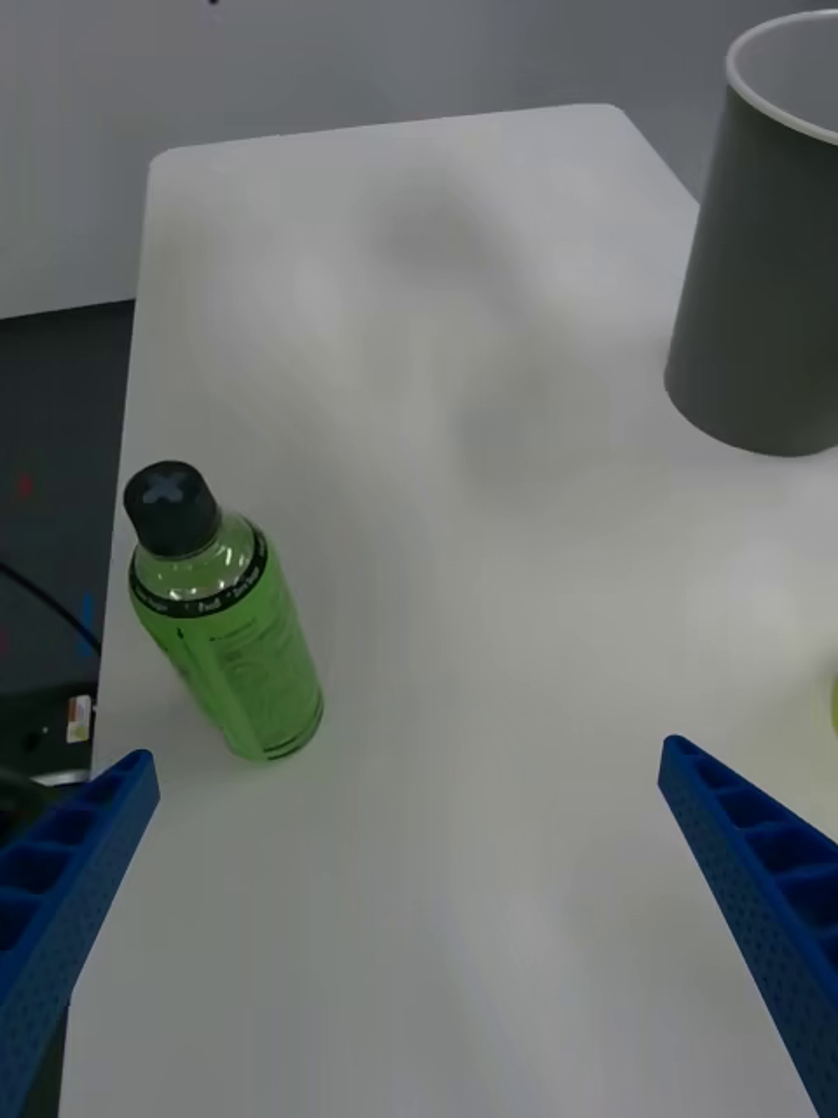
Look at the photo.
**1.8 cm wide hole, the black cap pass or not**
nope

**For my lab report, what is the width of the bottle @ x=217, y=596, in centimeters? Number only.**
5.9

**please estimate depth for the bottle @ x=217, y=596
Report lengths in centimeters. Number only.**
26.9

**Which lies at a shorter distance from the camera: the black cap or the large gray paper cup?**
black cap

